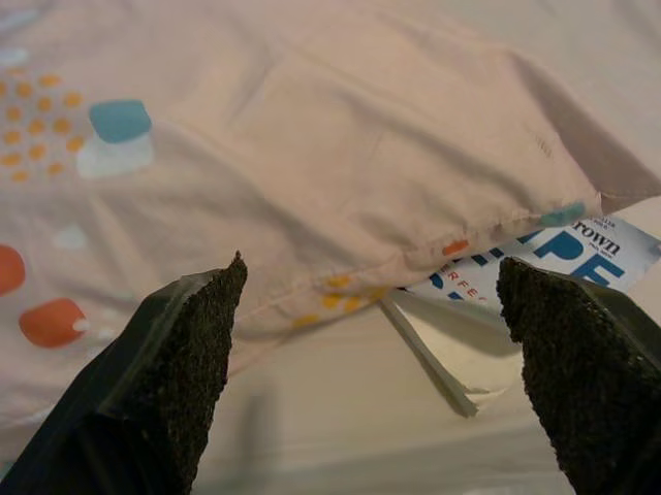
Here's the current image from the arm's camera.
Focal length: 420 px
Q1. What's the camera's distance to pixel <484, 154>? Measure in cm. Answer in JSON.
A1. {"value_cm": 23.2}

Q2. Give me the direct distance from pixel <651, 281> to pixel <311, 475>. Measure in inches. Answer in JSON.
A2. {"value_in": 12.6}

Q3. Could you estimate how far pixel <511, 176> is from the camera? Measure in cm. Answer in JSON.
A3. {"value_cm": 23.7}

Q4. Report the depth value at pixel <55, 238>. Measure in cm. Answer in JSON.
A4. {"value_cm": 17.8}

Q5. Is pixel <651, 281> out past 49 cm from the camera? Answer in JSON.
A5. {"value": false}

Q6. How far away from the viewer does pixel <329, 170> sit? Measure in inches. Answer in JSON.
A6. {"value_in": 8.5}

